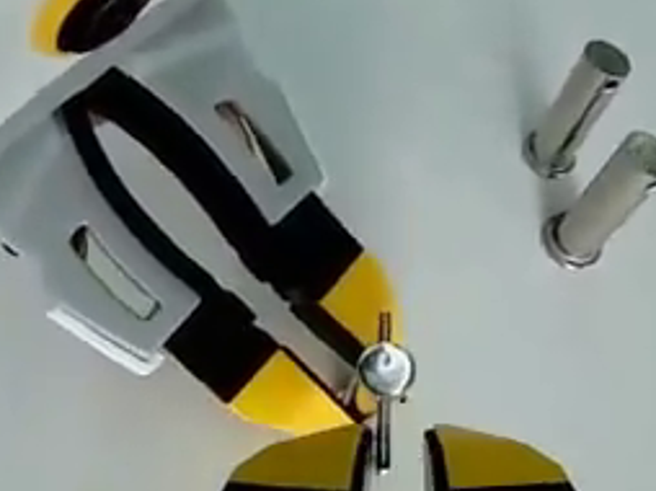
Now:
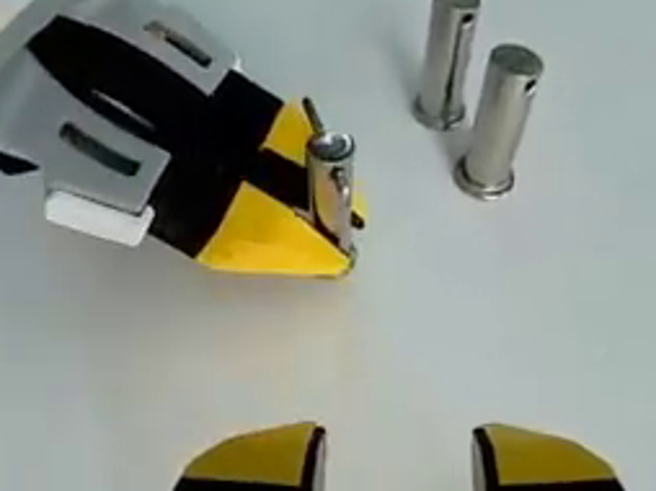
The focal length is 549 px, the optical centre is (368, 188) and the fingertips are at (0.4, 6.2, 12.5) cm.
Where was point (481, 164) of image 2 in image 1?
[575, 233]
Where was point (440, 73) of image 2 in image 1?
[563, 122]
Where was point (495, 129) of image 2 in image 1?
[601, 209]
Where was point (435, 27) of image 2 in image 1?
[574, 78]
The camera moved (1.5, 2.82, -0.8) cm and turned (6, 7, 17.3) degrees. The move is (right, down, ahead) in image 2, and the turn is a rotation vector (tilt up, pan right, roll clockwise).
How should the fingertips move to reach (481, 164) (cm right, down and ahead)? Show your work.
In image 1: (575, 233)
Lens distortion: small
Corrected for the turn = (575, 233) rotated by (-6, -7, -17.3) degrees = (516, 236)
Disparity in y = 236 - 164 = 72 px
Pixels from centre = 236 - 188 = 48 px
Depth = (focal length · move down - pixels from centre · move ahead) / disparity = (549 · 2.82 - 48 · (-0.8)) / 72 = (1548.18 - (-38.4)) / 72 = 1586.58 / 72 = 22.0 cm
Right of the camera = (x - centre x) · depth / focal length = (481 - 368) · 22.0 / 549 = 4.5 cm
Down from the camera = (y - centre y) · depth / focal length = (164 - 188) · 22.0 / 549 = -1.0 cm
Offset = (right, down, depth) - fingertips = (4.5, -1.0, 22.0) - (0.4, 6.2, 12.5) = (4.1, -7.2, 9.5) cm
Would closing now pinch that exact spot? no
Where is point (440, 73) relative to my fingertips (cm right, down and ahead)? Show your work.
In image 1: (563, 122)
Lens distortion: small
Corrected for the turn = (563, 122) rotated by (-6, -7, -17.3) degrees = (471, 138)
Disparity in y = 138 - 73 = 65 px
Pixels from centre = 138 - 188 = -50 px
Depth = (focal length · move down - pixels from centre · move ahead) / disparity = (549 · 2.82 - (-50) · (-0.8)) / 65 = (1548.18 - 40) / 65 = 1508.18 / 65 = 23.2 cm
Right of the camera ≈ 3.1 cm
Down from the camera ≈ -5.0 cm
Offset = (right, down, depth) - fingertips = (3.1, -5.0, 23.2) - (0.4, 6.2, 12.5) = (2.7, -11.2, 10.7) cm
Would closing now pinch that exact spot? no
